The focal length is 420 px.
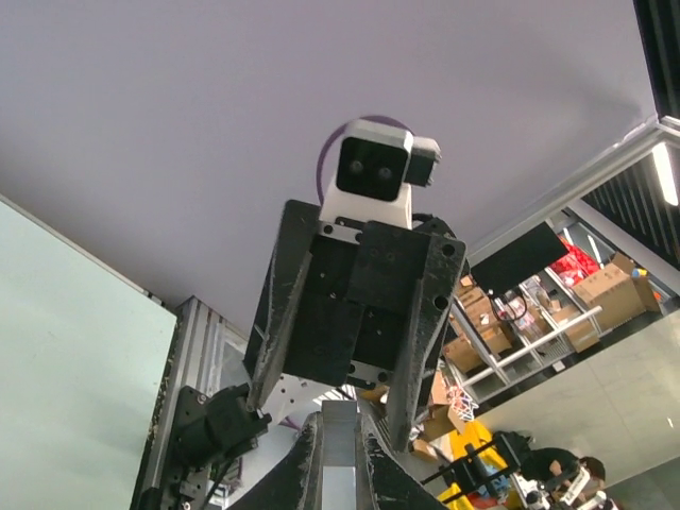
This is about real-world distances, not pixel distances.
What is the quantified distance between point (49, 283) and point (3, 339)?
0.09 metres

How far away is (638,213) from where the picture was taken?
10.871 ft

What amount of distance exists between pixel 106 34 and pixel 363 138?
1.523 ft

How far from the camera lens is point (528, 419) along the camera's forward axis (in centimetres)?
358.0

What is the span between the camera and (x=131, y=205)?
643 millimetres

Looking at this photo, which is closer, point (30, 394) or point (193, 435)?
point (30, 394)

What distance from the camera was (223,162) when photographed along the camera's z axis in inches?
24.72

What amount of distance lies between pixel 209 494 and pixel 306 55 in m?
0.58

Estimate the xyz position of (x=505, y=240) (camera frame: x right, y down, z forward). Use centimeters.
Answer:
(32.3, -3.6, 82.7)

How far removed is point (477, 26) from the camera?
58.5 centimetres

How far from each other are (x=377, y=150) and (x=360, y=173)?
1.6 centimetres

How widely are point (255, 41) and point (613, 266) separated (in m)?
3.56

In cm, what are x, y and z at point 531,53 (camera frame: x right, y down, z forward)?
(28.6, -31.1, 62.5)

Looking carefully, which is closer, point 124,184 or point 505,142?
point 124,184

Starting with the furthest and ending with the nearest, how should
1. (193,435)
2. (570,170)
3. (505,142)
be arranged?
(570,170)
(505,142)
(193,435)

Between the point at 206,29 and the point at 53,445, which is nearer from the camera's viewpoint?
the point at 53,445

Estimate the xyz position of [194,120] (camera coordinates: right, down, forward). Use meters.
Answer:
(-0.211, -0.196, 0.587)

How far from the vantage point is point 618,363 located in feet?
10.95

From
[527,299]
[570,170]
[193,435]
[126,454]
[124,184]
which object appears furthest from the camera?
[527,299]

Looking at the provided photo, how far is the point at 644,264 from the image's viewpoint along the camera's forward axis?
327.6 cm

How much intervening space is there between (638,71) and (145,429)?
36.42 inches

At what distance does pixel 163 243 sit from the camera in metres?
0.69

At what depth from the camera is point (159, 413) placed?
1.788 feet
